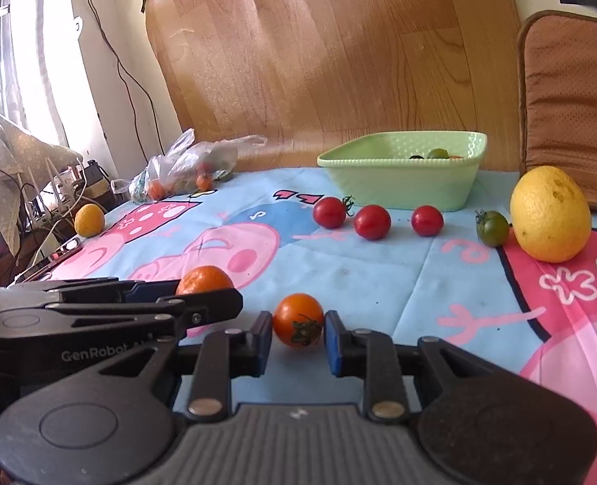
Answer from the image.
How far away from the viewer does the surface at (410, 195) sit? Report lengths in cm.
Around 26.9 cm.
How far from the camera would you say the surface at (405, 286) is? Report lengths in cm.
Around 18.9 cm.
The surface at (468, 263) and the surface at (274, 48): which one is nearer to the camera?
The surface at (468, 263).
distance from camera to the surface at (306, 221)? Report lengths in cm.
Around 31.2 cm.
